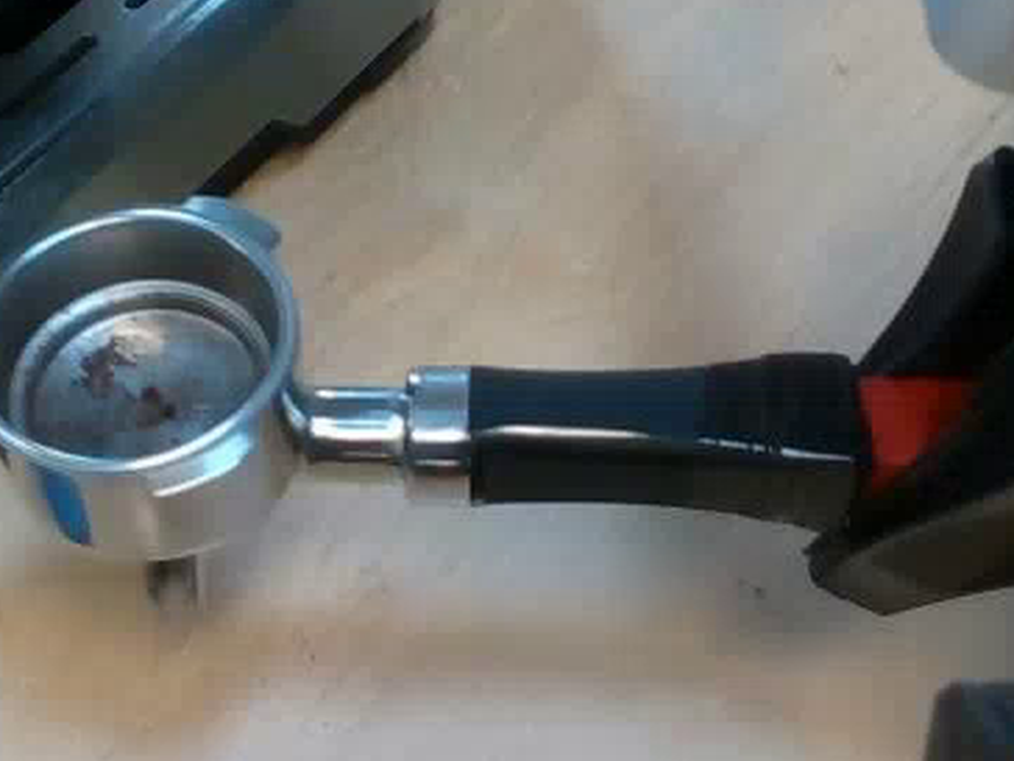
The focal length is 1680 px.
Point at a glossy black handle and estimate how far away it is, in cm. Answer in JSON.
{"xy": [761, 439], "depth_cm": 30.0}
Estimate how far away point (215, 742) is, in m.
0.38
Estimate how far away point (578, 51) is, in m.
0.51
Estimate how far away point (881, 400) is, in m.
0.31
